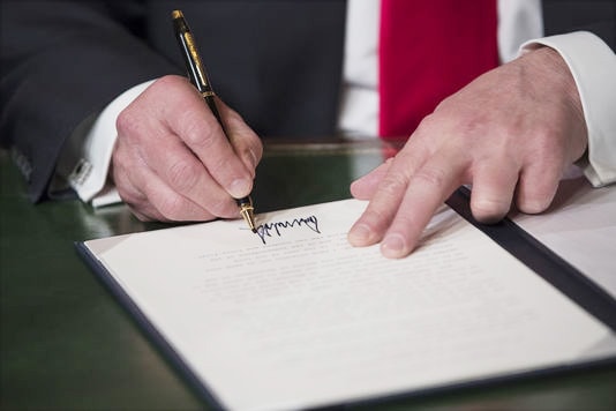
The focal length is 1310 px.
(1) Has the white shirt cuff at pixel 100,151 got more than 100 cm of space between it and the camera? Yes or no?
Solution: No
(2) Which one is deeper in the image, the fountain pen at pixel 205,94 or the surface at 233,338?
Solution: The fountain pen at pixel 205,94
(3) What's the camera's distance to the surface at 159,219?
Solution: 77.5 cm
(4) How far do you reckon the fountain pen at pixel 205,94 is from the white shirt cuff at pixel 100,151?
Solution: 10.5 cm
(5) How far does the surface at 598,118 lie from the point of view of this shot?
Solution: 79.2 cm
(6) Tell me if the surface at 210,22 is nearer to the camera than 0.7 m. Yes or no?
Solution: No
